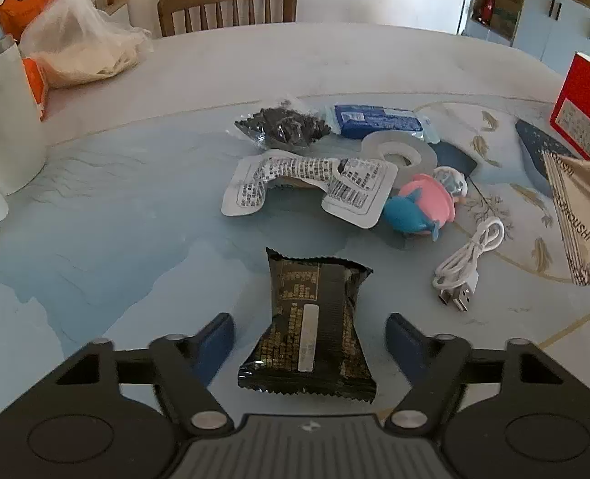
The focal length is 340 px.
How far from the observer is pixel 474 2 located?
2117 mm

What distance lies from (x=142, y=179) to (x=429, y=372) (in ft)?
0.756

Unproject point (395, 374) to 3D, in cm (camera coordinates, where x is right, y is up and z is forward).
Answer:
(4.7, -6.4, 14.7)

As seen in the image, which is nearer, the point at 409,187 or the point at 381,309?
the point at 381,309

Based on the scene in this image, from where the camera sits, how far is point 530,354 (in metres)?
0.074

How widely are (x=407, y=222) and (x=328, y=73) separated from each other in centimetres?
25.1

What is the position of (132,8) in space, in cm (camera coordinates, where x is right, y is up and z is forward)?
(-54.3, 75.4, 83.6)

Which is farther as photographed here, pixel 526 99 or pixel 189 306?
pixel 526 99

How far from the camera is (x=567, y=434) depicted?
40 mm

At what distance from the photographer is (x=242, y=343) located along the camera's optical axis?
6.21 inches

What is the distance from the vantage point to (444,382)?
7.0 centimetres

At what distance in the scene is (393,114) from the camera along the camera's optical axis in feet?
0.886

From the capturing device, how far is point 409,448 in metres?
0.049

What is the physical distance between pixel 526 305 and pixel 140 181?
27.4 centimetres

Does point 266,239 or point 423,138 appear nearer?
point 266,239

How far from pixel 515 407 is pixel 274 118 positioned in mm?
235

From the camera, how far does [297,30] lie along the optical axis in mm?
472

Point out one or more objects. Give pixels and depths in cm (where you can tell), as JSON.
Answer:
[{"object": "pink-and-blue toy", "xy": [423, 204], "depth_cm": 18.2}, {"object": "plastic bag", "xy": [81, 44], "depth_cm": 32.4}, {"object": "blue tissue pack", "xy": [377, 122], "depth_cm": 26.2}, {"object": "white barcode pouch", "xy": [309, 183], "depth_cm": 19.3}, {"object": "dark snack packet", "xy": [311, 326], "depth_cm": 13.5}, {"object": "white USB cable", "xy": [468, 267]}]
